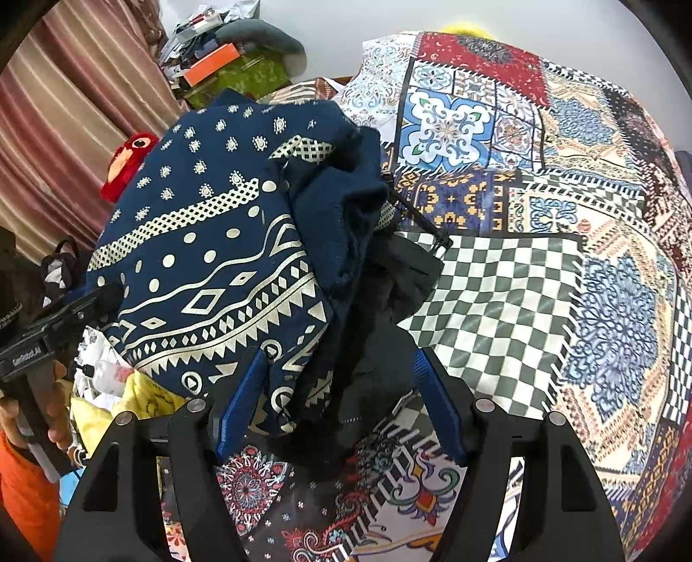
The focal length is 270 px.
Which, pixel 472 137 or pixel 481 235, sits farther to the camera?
pixel 472 137

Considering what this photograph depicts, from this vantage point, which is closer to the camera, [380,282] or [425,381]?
[425,381]

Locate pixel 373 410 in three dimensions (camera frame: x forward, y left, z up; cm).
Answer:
(16.2, -2.4, -8.2)

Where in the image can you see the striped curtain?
(65,130)

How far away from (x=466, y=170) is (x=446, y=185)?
35mm

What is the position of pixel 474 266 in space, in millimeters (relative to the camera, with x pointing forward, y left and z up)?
(225, -127, 18)

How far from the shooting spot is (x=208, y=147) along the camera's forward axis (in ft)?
0.550

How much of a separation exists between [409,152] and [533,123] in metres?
0.216

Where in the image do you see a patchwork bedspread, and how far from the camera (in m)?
[541, 260], 0.181 m

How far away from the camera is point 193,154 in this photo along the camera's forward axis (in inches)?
6.59

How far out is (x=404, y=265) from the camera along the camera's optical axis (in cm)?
21.2

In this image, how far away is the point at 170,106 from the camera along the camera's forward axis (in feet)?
3.437

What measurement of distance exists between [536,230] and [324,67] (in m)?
1.527

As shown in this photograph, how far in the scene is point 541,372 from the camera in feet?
0.478

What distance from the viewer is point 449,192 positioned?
0.854ft

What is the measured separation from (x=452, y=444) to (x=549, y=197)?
249 mm

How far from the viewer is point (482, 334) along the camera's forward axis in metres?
0.182

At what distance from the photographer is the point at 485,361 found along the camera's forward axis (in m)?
0.169

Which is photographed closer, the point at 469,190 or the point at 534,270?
the point at 534,270
